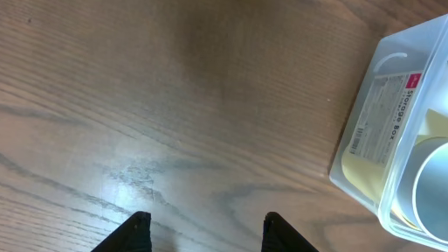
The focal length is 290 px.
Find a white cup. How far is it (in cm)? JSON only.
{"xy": [437, 194], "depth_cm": 20.9}
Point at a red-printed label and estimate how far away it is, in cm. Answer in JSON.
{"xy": [416, 76], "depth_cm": 20.1}
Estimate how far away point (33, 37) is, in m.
0.26
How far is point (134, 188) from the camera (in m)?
0.29
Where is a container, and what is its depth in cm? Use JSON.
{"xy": [390, 114], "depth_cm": 21.7}
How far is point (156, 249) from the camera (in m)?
0.30
